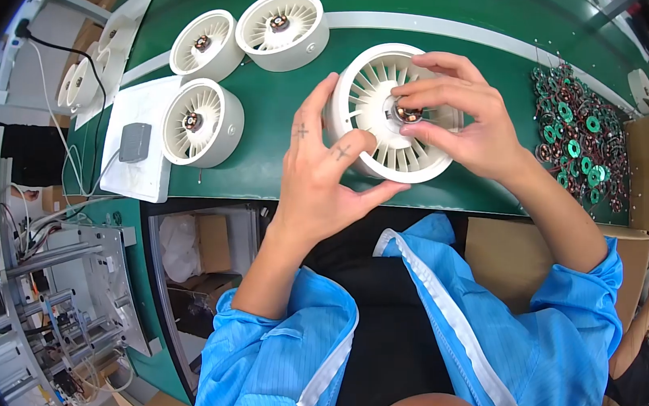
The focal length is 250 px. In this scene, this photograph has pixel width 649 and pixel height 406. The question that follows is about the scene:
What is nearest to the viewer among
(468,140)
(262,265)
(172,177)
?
(468,140)

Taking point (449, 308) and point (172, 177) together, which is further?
point (172, 177)

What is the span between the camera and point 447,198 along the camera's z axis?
333mm

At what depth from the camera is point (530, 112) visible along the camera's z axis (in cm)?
29.2

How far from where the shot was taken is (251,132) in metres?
0.375

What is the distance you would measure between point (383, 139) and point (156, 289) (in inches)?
22.43

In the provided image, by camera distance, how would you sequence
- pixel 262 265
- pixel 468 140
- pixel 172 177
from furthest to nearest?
pixel 172 177 → pixel 262 265 → pixel 468 140

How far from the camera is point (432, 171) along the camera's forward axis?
233 millimetres

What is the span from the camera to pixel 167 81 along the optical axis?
38.3cm

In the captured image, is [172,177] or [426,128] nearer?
[426,128]

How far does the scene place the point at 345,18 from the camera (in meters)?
0.330

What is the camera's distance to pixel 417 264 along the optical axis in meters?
0.260

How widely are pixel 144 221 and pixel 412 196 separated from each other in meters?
0.535

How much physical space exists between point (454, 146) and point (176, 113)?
0.433 m

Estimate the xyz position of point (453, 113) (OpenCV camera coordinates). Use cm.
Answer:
(14.1, -10.1, 23.4)

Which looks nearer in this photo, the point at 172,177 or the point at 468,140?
the point at 468,140

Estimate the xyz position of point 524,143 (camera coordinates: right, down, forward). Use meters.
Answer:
(0.333, -0.108, 0.306)

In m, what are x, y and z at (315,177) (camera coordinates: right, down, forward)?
(-0.007, -0.021, 0.202)

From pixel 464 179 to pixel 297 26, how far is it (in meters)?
0.349

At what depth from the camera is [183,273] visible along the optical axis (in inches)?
32.65

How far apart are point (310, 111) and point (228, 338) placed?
0.304 m

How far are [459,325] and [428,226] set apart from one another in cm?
28.2

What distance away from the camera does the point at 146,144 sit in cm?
39.2
